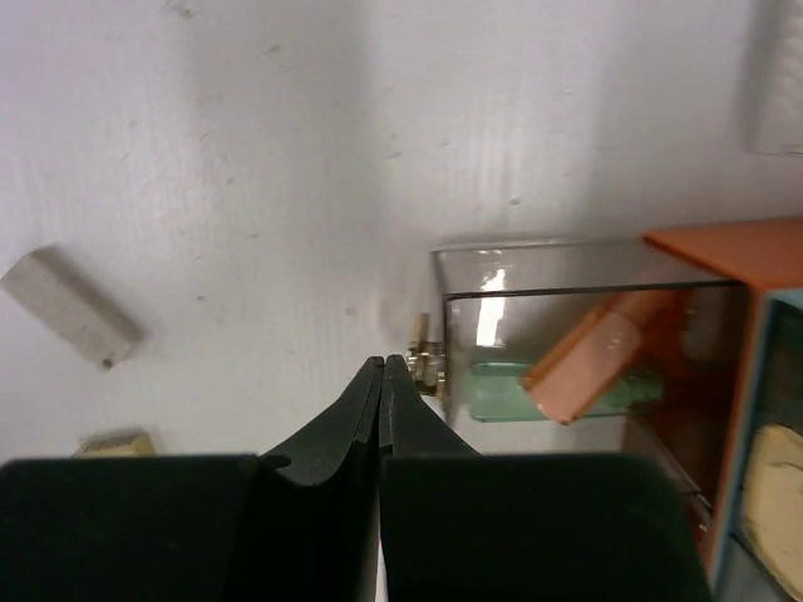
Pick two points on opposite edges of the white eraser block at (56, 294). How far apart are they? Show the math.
Real span ~ 5.5 cm
Opposite edges: (18, 260), (124, 356)
Apparent span = sqrt((124 - 18)**2 + (356 - 260)**2) = 143 px
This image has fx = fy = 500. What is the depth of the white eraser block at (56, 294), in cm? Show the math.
Depth = focal length * real span / apparent span = 500 * 5.5 / 143 = 19.2 cm
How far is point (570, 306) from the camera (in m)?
0.214
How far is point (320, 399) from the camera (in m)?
0.229
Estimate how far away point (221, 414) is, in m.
0.232
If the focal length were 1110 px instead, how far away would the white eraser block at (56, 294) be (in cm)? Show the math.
Depth = focal length * real span / apparent span = 1110 * 5.5 / 143 = 42.7 cm
